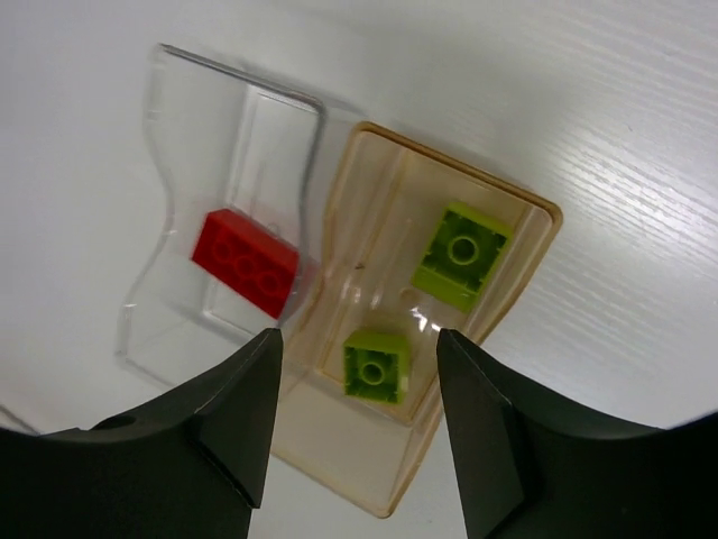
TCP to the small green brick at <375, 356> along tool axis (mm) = 36
